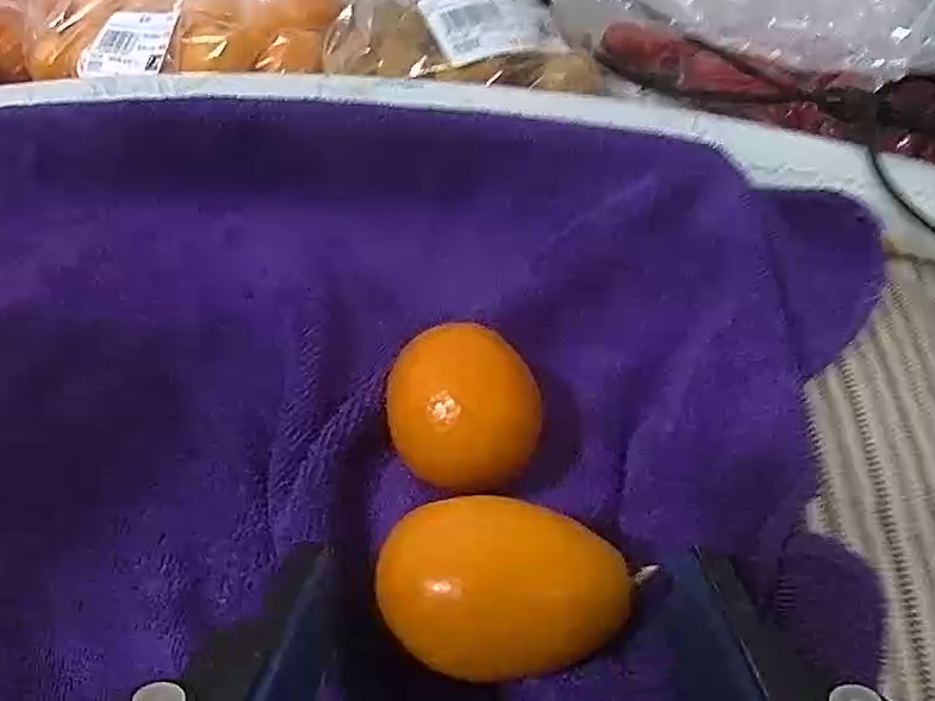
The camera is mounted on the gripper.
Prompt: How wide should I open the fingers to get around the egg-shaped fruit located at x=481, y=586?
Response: 4.2 centimetres

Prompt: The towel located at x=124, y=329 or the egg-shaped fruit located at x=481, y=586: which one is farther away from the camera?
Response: The towel

